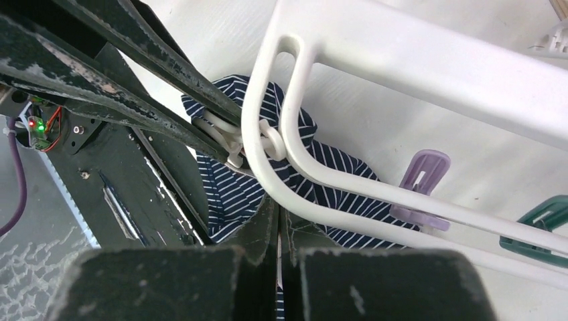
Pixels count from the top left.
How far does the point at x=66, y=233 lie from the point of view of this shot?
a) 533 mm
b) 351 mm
b

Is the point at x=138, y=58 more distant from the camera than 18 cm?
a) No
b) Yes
a

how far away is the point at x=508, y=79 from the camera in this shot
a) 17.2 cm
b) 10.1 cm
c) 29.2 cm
b

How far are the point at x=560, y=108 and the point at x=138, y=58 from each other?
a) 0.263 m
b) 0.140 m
b

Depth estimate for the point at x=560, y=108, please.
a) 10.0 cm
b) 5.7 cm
a

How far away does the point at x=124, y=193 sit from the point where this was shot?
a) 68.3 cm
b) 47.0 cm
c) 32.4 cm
c

